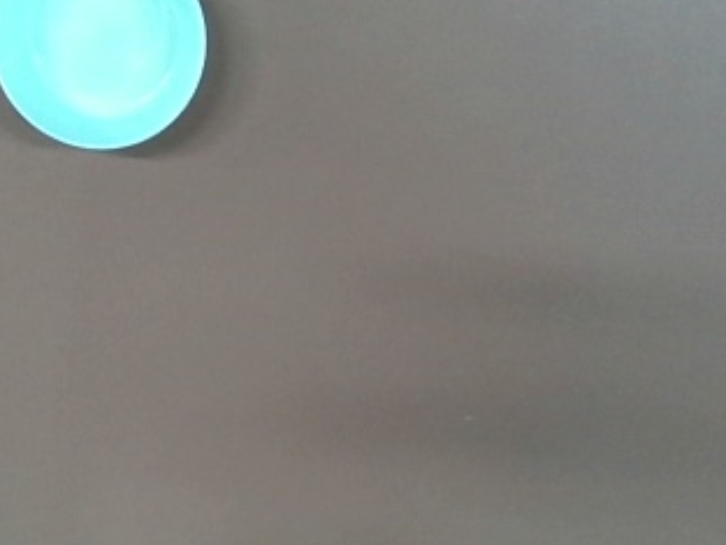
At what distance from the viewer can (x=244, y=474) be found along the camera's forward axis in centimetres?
60.0

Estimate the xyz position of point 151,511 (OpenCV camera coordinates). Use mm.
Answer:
(-145, 164, 599)

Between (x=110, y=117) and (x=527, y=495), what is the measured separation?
0.376 m

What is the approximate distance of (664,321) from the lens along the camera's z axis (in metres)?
0.614

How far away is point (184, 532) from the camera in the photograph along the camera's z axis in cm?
60.6

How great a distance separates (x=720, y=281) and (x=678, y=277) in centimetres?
2.8

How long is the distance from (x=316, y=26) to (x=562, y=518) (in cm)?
37.2

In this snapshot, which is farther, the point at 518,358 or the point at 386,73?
the point at 518,358

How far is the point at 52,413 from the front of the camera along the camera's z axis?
22.48 inches

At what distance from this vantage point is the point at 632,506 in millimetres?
645

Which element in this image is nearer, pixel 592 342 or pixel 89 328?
pixel 89 328

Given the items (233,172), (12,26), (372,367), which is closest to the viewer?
(12,26)

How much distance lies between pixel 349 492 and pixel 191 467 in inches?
4.31

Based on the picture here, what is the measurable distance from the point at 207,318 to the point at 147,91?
14.7 cm

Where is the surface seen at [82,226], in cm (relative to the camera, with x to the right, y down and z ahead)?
(-17.6, -2.9, 54.5)

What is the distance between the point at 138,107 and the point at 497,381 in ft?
0.956

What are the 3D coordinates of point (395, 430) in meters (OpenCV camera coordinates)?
(0.020, 0.106, 0.607)

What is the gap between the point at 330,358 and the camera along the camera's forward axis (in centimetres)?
58.8

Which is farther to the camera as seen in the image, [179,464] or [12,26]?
[179,464]

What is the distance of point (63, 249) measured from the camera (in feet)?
1.793

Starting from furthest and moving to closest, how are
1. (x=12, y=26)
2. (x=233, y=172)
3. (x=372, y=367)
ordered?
(x=372, y=367), (x=233, y=172), (x=12, y=26)

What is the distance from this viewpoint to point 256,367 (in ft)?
1.913

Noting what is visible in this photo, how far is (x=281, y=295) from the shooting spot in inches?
22.60
